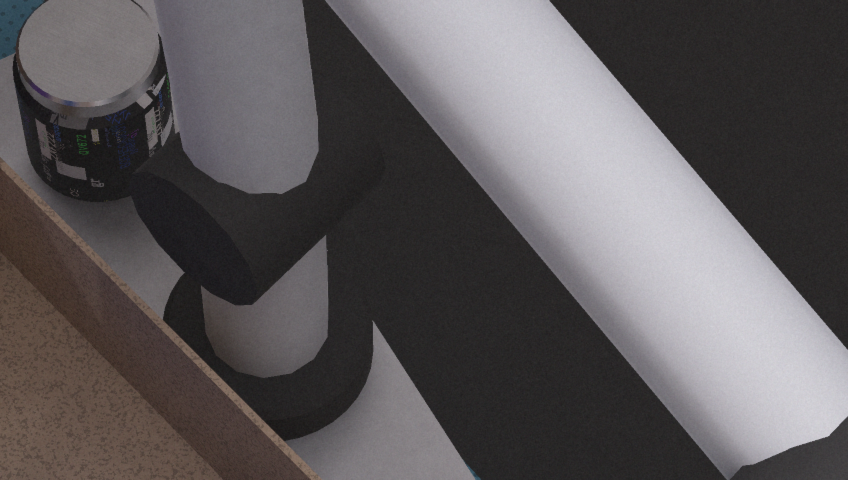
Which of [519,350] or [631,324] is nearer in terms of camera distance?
[631,324]

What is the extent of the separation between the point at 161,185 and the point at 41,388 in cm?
23.3

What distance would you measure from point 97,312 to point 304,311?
12.3 cm

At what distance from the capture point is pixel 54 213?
163.0cm

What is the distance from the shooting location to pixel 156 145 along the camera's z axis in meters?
1.748

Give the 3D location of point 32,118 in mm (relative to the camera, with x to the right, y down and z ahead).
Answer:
(-222, -69, 1713)

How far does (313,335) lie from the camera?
166.0 cm

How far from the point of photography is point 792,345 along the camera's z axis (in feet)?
3.847

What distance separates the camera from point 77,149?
1.717 metres

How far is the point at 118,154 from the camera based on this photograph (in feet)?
5.666

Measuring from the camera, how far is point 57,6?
1.716 meters

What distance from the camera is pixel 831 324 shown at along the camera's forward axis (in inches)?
96.09

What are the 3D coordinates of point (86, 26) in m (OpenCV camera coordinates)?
(-0.191, -0.121, 1.710)

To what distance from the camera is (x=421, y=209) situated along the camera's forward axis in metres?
2.491

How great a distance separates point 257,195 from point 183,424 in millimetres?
211

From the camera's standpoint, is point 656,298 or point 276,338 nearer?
point 656,298

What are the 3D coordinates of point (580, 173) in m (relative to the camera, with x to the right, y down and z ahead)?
(0.061, -0.026, 1.186)

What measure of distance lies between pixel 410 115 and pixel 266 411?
2.940 feet

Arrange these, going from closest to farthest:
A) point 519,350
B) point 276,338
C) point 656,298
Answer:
point 656,298 → point 276,338 → point 519,350

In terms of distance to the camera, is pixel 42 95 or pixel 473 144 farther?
pixel 42 95

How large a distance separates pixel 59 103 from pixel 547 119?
0.557 m

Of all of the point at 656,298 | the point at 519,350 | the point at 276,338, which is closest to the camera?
the point at 656,298

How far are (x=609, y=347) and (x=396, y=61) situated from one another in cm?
123.3
